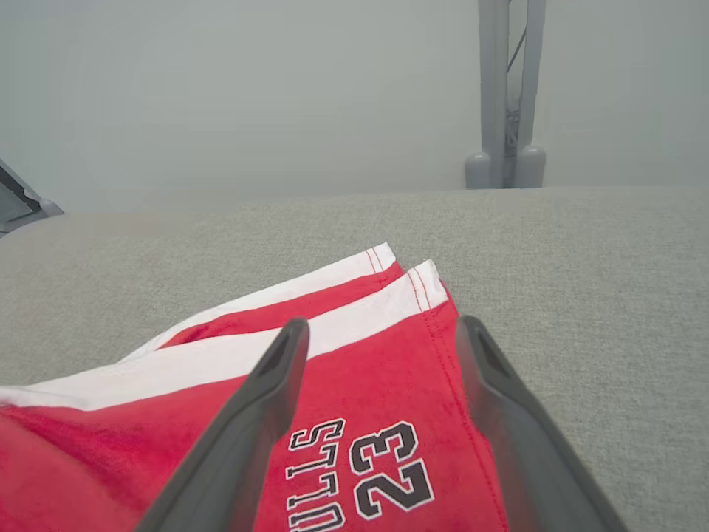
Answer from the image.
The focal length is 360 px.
What's the depth of the red cloth at (x=91, y=451) in this frame (centimetres)?
=> 18.0 cm.
In terms of depth, which comes first from the camera: the surface at (x=55, y=131) or the surface at (x=54, y=317)?
=> The surface at (x=54, y=317).
I'd like to know the distance between the red cloth at (x=91, y=451) and the surface at (x=54, y=317). Use centimetres.
=> 20.0 cm.
Depth-wise, the surface at (x=301, y=19) or the surface at (x=30, y=373): which comes first?
=> The surface at (x=30, y=373).
